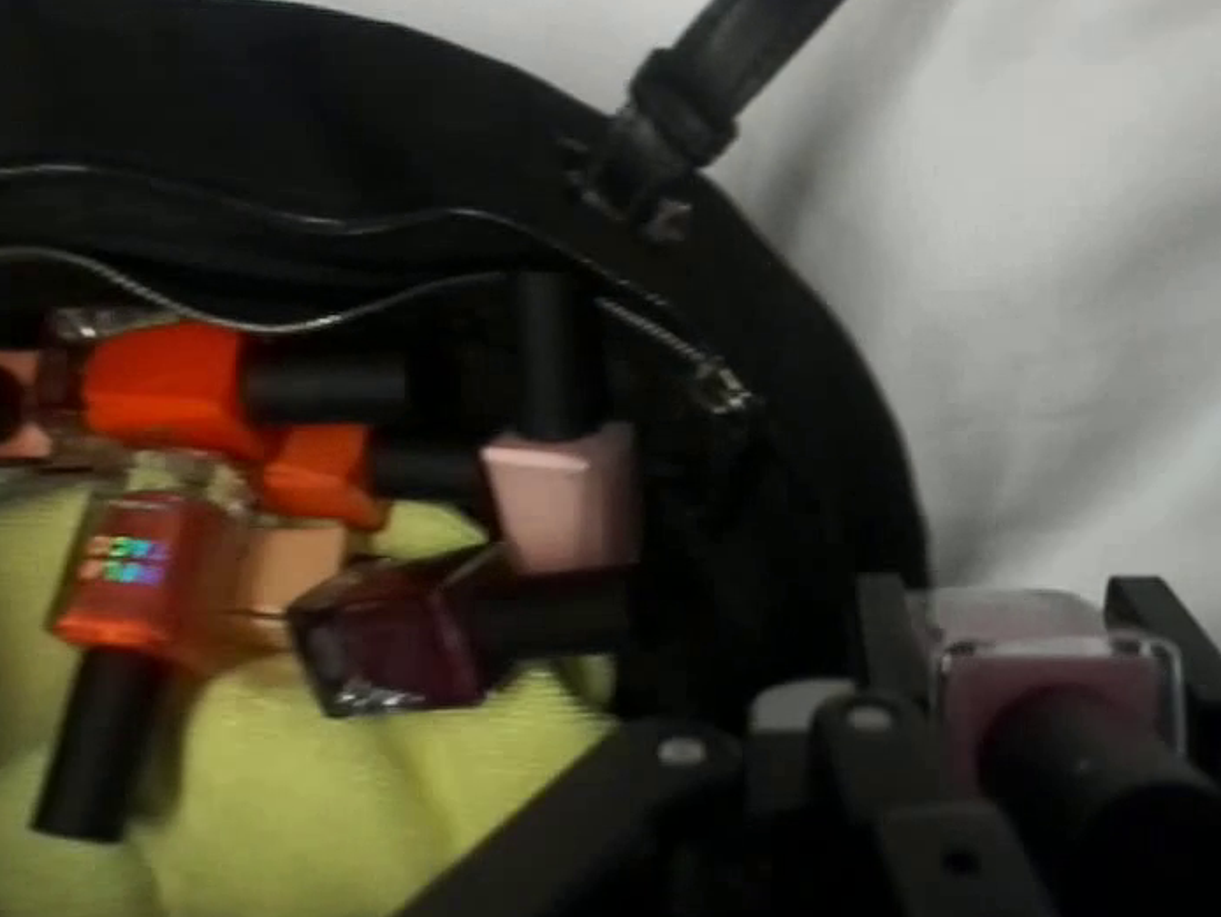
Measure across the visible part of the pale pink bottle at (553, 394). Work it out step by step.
Real size ≈ 6.1 cm
Edge pixels: (544, 272), (567, 568)
Apparent size = sqrt((567 - 544)^2 + (568 - 272)^2) = 297 px
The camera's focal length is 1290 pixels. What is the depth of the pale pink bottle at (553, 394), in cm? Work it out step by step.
Depth = focal length * real size / apparent size = 1290 * 6.1 / 297 = 26.5 cm
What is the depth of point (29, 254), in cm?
24.5
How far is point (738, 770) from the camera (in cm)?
12.2
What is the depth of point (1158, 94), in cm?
28.5
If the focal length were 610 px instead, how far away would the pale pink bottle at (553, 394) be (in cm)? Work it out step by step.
Depth = focal length * real size / apparent size = 610 * 6.1 / 297 = 12.5 cm
